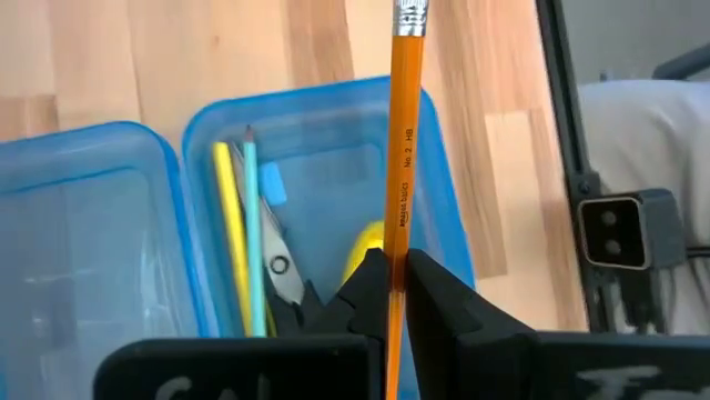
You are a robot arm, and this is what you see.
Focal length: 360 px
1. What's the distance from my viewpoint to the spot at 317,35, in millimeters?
236 millimeters
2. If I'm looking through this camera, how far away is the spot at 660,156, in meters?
0.466 meters
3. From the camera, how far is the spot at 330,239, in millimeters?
227 millimeters
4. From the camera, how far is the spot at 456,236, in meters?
0.234 meters
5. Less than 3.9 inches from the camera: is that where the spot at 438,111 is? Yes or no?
no
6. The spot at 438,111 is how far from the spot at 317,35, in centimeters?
9.5 centimeters
